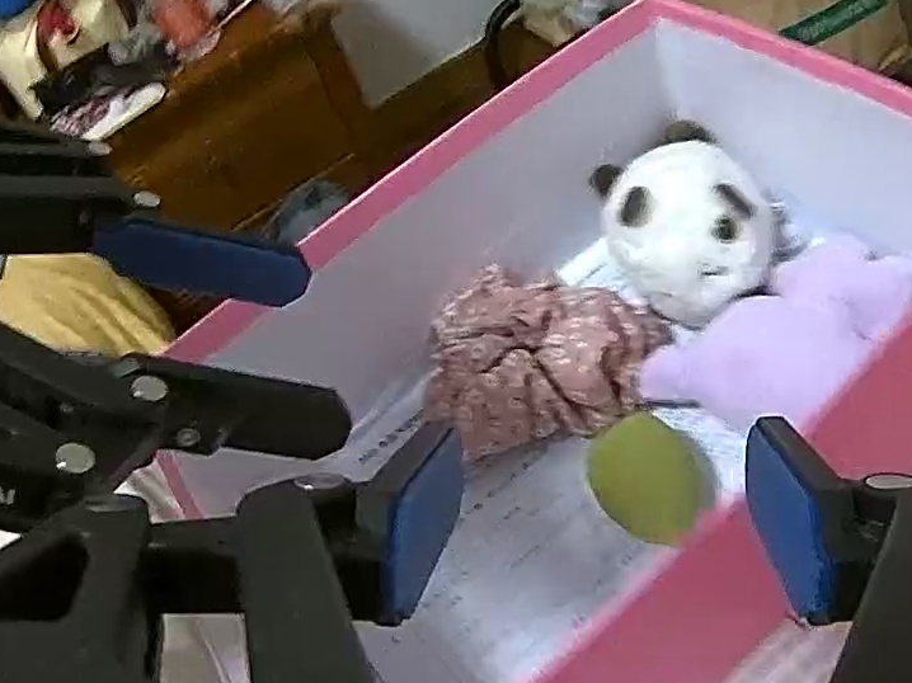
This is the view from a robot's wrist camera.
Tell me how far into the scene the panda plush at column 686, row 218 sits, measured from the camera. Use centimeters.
38.7 cm
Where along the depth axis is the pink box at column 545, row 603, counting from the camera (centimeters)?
34.4 cm
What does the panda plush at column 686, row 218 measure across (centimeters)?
6.8 cm
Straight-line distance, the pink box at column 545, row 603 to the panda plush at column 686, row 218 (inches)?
6.5 in
